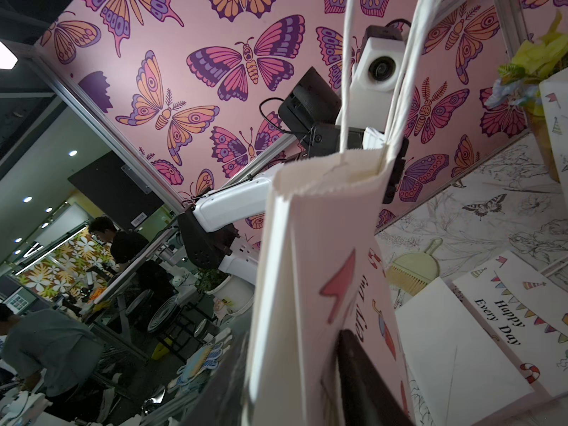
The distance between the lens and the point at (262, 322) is 7cm.
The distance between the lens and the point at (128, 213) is 84cm.
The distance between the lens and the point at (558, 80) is 31cm.
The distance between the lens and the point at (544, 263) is 41cm.
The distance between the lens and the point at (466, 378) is 36cm.
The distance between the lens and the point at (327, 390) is 8cm.
